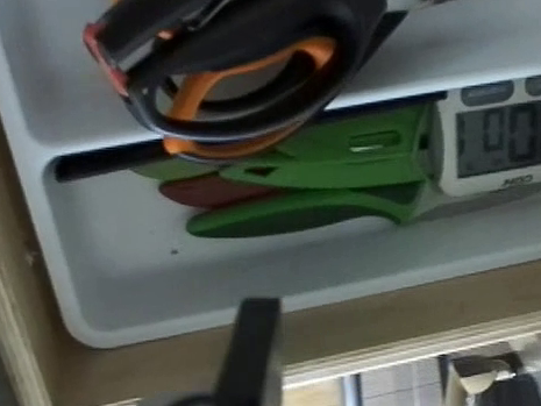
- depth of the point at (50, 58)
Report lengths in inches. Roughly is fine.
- 15 in
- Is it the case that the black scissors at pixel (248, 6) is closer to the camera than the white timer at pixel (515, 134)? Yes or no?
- yes
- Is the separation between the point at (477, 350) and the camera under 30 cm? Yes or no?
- no
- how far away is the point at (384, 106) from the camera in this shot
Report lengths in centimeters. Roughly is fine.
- 39 cm
